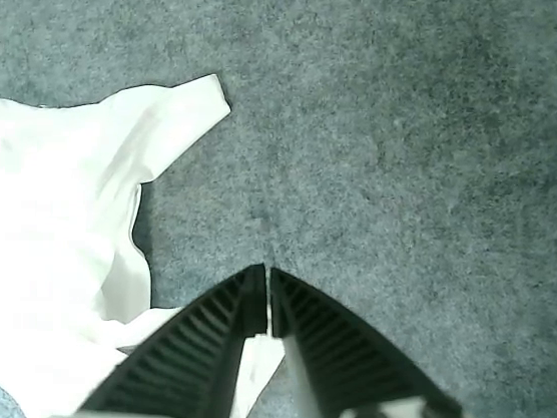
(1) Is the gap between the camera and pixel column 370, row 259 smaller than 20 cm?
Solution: no
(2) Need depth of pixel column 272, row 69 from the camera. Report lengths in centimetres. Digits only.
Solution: 27.7
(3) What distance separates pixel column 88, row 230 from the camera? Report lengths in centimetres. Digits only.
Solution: 27.9
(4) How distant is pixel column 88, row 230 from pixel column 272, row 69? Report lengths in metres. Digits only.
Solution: 0.149
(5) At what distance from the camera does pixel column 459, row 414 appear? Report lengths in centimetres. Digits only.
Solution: 7.7
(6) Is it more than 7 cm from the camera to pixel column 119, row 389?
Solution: yes
